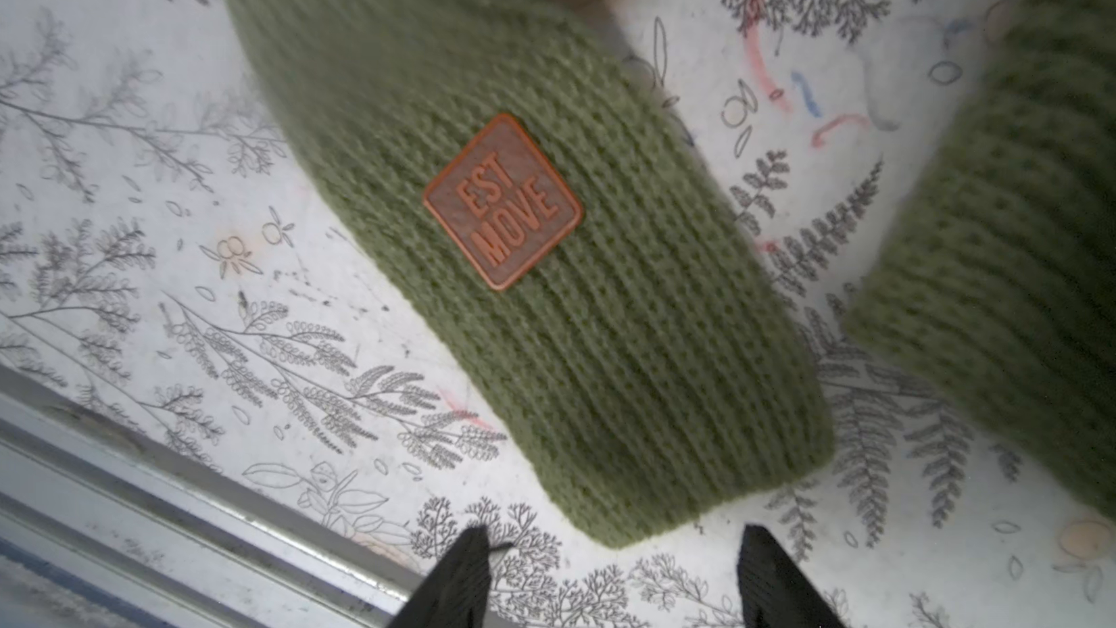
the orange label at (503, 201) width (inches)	1.2
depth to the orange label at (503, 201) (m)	0.114
